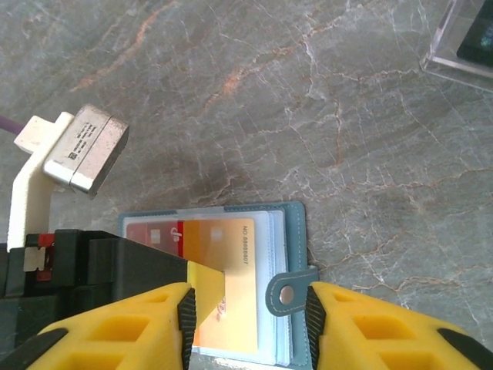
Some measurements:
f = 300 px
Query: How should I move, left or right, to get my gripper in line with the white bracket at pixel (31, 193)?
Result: left
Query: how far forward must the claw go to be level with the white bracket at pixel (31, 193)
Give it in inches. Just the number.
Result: 1.9
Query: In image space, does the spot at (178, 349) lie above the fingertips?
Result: no
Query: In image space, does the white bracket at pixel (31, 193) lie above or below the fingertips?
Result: above
